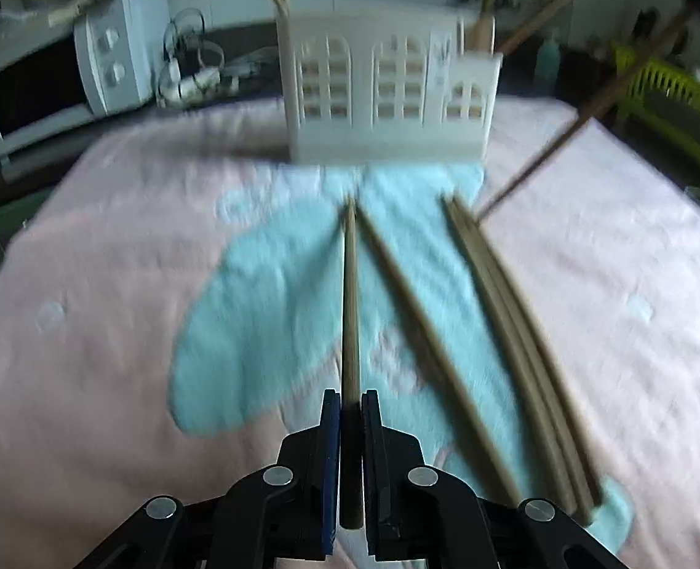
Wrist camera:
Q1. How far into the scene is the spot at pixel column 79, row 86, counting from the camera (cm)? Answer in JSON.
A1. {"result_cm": 53.4}

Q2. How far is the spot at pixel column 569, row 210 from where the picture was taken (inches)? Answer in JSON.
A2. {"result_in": 11.2}

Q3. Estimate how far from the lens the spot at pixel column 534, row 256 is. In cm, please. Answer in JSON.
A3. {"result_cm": 23.9}

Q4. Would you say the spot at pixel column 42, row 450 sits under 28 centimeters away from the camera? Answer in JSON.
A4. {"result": true}

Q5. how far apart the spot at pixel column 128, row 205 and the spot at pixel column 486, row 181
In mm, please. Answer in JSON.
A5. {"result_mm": 321}

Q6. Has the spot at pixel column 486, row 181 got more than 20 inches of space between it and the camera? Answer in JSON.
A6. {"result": false}

